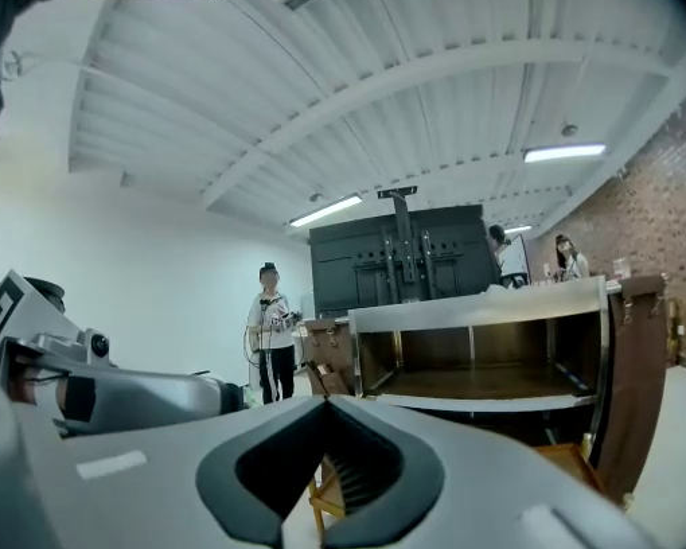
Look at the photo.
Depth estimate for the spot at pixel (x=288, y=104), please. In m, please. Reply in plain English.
About 1.56 m.
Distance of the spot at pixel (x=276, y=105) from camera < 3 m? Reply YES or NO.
YES
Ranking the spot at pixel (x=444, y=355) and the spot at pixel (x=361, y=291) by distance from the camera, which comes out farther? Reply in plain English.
It would be the spot at pixel (x=361, y=291).
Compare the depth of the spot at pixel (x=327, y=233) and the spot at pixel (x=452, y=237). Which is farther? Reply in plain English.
The spot at pixel (x=327, y=233) is the more distant one.
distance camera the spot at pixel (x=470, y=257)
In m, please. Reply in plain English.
It's 1.17 m away.
